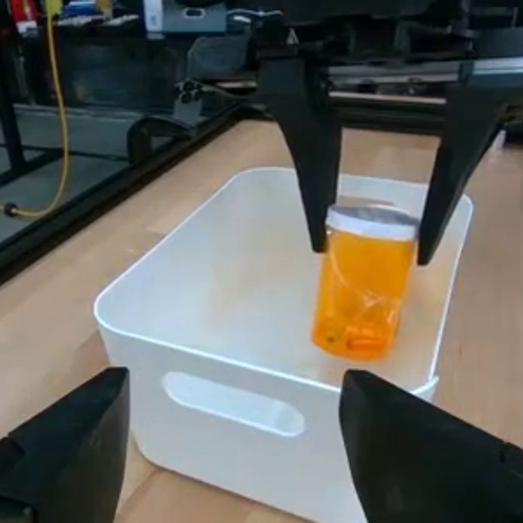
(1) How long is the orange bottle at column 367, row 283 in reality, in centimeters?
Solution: About 7.4 centimeters, I think.
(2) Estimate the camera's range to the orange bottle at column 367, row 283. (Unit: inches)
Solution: About 10.1 inches from the camera.
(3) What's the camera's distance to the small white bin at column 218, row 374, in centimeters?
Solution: Maybe 20.9 centimeters.
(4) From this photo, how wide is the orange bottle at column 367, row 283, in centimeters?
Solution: Looks like 3.8 centimeters.
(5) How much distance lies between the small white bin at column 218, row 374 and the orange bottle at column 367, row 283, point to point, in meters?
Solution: 0.092 meters or so.
